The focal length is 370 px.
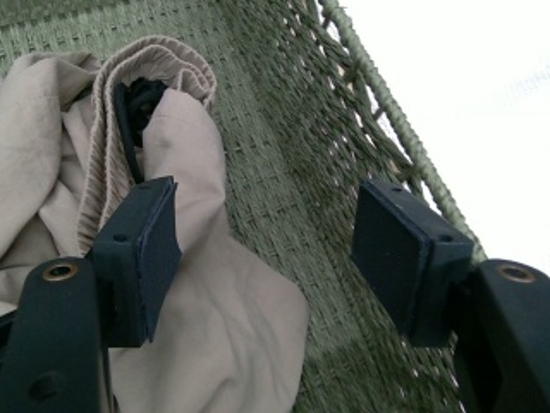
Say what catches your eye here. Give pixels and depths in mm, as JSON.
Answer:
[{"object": "basket wall", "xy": [282, 172], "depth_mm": 262}, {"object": "garment", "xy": [222, 343], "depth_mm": 160}]

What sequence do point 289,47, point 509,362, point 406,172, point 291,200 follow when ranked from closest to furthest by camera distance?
point 509,362, point 406,172, point 289,47, point 291,200

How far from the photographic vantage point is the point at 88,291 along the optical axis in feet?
0.21

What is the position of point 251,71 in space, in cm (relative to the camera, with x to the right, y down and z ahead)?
(-1.8, -10.0, 27.5)

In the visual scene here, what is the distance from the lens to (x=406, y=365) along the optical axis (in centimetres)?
20.0

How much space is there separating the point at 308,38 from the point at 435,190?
10.1 centimetres

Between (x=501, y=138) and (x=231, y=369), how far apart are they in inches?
10.18

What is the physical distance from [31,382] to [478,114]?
0.32 metres

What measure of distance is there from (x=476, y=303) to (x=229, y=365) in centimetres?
11.2

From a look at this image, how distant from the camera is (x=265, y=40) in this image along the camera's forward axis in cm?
23.6

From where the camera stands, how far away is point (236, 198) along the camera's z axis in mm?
251

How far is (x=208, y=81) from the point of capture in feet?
0.72

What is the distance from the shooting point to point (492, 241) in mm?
269

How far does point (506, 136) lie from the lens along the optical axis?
0.29 metres

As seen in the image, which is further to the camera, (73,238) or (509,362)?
(73,238)

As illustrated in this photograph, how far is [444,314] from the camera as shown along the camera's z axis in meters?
0.08

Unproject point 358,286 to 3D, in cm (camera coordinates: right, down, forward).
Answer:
(4.9, 4.7, 22.6)

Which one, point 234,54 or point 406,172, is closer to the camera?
point 406,172
